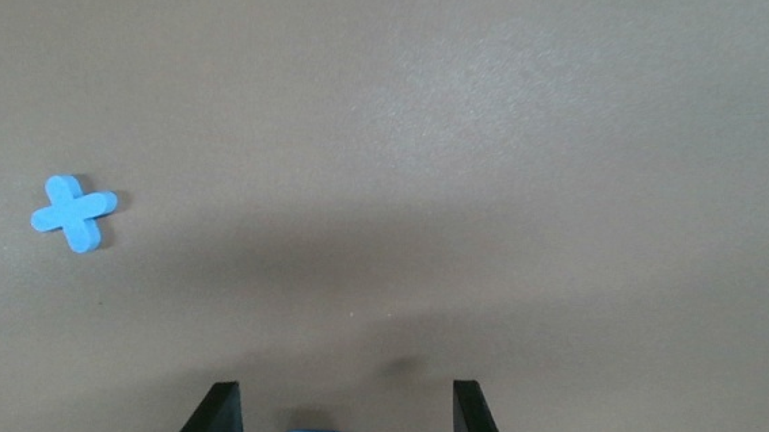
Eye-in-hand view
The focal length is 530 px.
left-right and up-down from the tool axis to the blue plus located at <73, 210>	left by 4 inches, up by 2 inches
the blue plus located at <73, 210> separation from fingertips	5 inches
